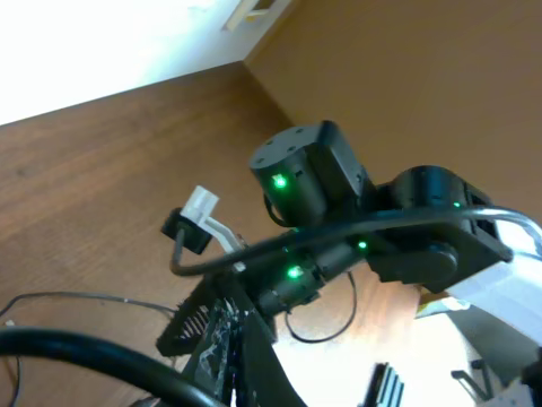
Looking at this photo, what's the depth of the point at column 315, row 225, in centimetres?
about 27.8 centimetres
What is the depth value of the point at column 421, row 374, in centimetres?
about 229.9 centimetres
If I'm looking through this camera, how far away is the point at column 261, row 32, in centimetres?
about 92.3 centimetres
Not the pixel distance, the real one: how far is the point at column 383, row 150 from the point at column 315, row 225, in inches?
about 28.1 inches
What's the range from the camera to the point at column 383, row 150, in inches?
about 36.8 inches
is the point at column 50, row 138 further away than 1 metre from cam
nope
